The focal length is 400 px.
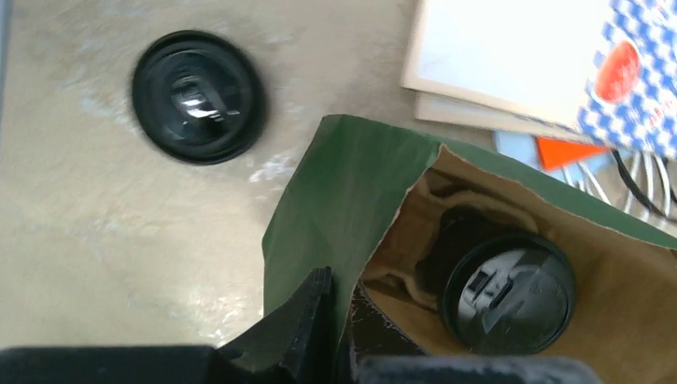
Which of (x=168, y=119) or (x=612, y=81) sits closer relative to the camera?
(x=168, y=119)

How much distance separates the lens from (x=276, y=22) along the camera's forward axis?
1.065 feet

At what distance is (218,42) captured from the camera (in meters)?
0.27

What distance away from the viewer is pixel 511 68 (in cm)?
32.3

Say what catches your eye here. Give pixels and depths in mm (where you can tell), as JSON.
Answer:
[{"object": "paper bag", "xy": [328, 193]}, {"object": "loose black lid", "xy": [199, 96], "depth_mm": 263}, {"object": "black-lidded cup", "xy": [509, 291], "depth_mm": 199}]

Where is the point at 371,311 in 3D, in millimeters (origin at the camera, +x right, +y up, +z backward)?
(8, -29, -96)

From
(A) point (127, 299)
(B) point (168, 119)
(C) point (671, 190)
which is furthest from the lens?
(C) point (671, 190)

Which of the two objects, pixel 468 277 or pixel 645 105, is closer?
pixel 468 277

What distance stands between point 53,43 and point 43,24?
0.01m

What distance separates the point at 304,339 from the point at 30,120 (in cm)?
33.3

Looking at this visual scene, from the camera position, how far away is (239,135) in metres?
0.27

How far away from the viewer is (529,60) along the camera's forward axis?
32.2 centimetres

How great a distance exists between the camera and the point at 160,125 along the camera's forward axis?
0.26 meters

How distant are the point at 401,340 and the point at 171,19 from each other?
12.57 inches

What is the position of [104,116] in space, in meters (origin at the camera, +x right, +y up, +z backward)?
(-0.180, 0.058, -0.317)

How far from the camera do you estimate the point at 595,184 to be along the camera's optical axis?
366 mm

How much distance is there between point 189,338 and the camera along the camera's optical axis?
347mm

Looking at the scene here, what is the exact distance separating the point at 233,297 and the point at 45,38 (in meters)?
0.24
